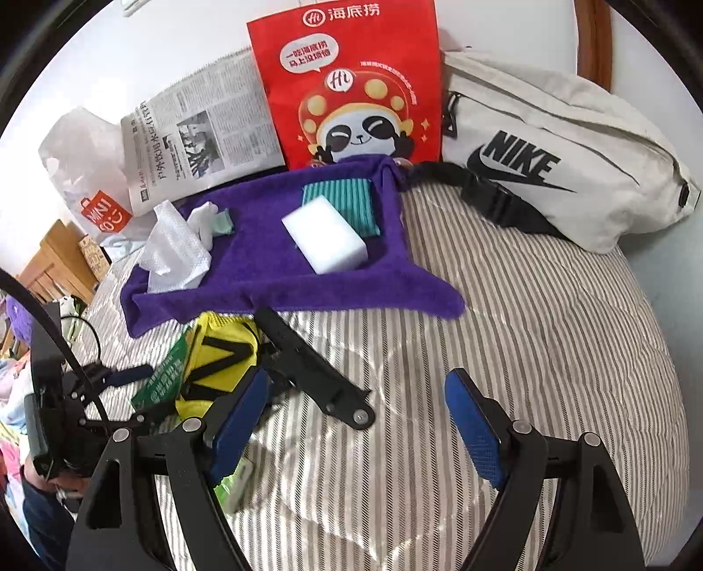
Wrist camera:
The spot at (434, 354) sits 0.204 m from the camera.
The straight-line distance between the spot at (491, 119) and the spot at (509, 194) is 0.098 m.
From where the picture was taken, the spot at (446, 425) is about 0.170 m away.
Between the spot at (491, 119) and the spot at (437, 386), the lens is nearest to the spot at (437, 386).
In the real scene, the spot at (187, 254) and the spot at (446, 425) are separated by 0.326 m, point to point.
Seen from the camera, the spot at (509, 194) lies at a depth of 0.252 m.
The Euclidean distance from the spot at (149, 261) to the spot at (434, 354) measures 0.324 m.
